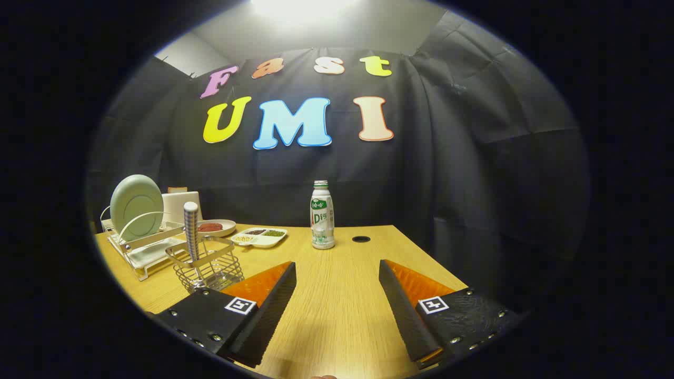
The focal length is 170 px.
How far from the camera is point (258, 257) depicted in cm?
33.3

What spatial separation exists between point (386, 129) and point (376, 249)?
60.3 cm

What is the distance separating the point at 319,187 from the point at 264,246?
224 millimetres

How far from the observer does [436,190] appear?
665mm

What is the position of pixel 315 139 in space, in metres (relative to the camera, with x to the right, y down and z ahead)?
(-0.114, -0.279, 0.692)

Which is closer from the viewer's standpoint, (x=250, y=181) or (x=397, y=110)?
(x=250, y=181)

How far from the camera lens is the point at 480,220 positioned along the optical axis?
17.87 inches

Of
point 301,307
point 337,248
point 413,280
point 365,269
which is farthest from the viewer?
point 337,248

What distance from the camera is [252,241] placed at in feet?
1.328

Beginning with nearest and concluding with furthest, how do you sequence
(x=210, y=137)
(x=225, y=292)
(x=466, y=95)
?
(x=225, y=292)
(x=466, y=95)
(x=210, y=137)

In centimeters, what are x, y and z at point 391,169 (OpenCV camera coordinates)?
(21.2, -13.4, 70.9)

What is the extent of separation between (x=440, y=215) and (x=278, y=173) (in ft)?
2.294

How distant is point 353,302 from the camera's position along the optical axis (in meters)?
0.187

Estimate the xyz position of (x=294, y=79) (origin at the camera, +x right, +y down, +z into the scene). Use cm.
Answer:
(-25.7, -72.1, 69.6)

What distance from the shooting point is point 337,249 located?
1.319 feet

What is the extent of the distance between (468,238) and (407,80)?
986 millimetres

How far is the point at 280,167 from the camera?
2.221ft

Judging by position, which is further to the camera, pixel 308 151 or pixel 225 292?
pixel 308 151

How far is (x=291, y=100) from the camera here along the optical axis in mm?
690

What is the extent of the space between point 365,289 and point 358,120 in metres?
0.737

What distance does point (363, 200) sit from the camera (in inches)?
27.46

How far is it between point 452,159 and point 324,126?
0.566 meters

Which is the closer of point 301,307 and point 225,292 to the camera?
point 225,292
